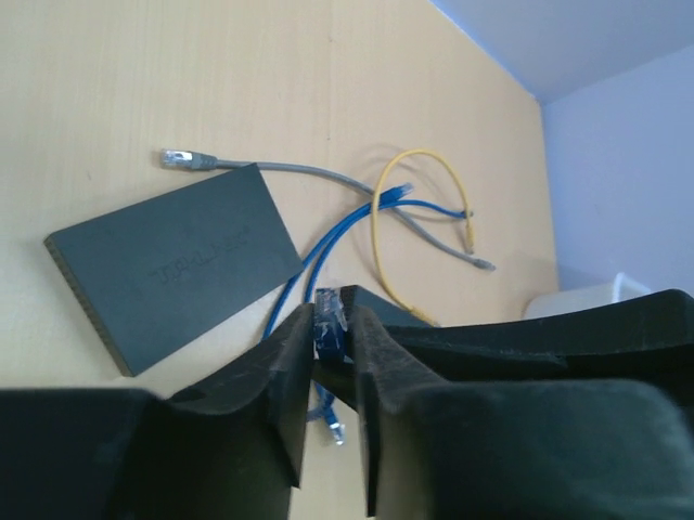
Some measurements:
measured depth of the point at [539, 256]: 77.6 cm.
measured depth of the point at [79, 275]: 24.6 cm.
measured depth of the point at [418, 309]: 49.8 cm.
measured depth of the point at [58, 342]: 25.4 cm.
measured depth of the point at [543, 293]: 76.7 cm.
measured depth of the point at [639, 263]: 75.9 cm.
